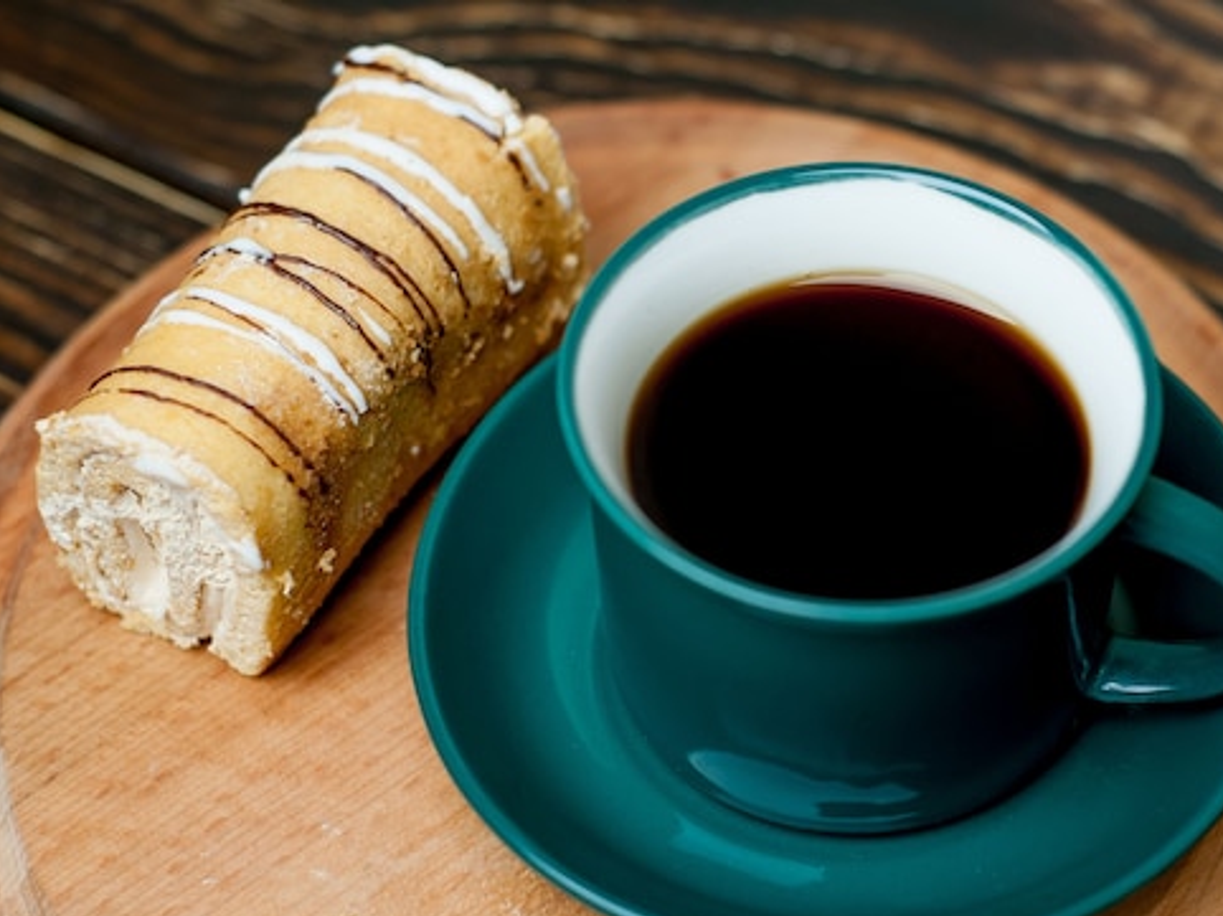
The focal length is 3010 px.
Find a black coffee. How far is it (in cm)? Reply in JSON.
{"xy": [856, 440], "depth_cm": 47.7}
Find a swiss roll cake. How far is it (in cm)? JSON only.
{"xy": [315, 356], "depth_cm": 49.9}
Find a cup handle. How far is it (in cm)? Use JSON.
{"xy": [1211, 562], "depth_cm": 43.8}
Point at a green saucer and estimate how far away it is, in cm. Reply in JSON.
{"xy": [737, 858], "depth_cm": 46.8}
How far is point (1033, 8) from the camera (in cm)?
64.5
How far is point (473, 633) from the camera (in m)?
0.493
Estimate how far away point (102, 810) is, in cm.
48.8
